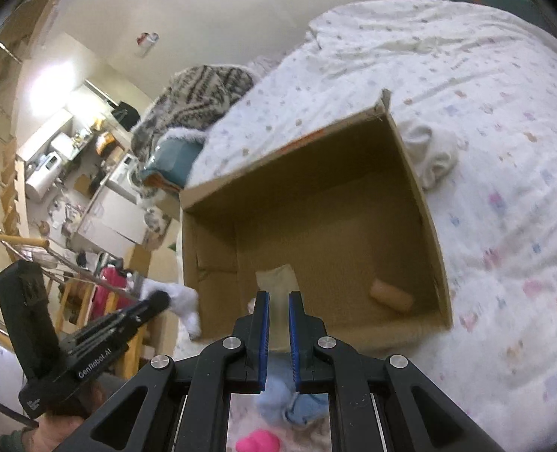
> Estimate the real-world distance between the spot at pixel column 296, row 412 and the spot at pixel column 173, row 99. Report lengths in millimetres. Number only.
1051
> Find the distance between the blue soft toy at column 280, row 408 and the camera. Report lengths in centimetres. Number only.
17.0
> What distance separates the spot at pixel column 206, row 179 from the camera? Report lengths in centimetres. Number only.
56.9
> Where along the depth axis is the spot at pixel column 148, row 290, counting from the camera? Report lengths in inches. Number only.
7.3
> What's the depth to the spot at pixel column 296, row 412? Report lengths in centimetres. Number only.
16.4
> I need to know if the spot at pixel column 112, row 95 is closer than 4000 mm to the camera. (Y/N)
Y.
